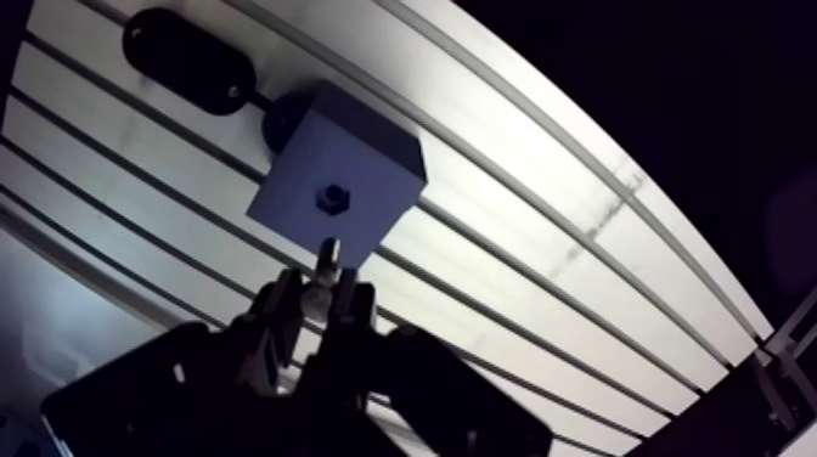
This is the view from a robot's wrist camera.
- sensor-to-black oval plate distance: 254 mm
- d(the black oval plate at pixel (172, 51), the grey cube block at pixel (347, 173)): 147 mm
